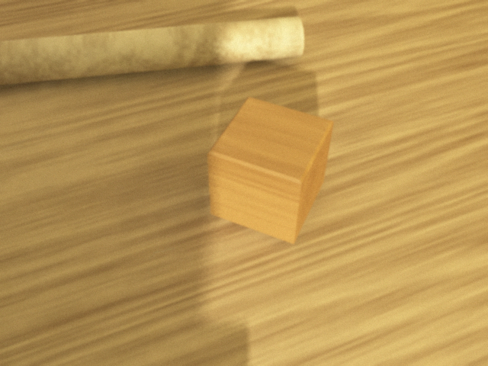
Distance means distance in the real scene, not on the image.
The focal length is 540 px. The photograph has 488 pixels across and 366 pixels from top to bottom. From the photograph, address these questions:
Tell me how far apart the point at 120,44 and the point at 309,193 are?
0.152 meters

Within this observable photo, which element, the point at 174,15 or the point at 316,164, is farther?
the point at 174,15

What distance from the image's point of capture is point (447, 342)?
0.704 ft

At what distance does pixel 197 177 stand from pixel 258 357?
0.332 feet

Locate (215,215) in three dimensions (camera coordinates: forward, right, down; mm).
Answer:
(256, -14, 15)

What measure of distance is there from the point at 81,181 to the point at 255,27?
140 mm

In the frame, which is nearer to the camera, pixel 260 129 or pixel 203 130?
pixel 260 129

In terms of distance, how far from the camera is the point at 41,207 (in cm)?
26.1

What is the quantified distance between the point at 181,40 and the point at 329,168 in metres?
0.119

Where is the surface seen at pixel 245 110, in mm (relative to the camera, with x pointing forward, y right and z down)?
(245, 1, -33)

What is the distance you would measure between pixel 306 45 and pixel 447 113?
0.103 m

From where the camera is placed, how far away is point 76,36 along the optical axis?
31.7 cm

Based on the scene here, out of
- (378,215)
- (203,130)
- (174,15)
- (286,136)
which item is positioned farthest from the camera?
(174,15)

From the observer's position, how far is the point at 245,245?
246mm

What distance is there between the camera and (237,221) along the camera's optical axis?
9.92 inches

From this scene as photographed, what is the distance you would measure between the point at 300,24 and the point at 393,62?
66 millimetres

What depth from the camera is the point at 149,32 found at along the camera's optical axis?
32.0 cm

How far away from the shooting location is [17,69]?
310 millimetres

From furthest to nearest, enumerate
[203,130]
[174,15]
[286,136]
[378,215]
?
[174,15] → [203,130] → [378,215] → [286,136]

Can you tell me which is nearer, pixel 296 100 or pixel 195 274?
pixel 195 274

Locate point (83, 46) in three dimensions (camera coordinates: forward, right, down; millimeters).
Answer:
(313, -93, -80)

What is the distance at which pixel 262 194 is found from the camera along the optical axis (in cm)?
23.1

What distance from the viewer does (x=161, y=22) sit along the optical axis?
1.233 ft
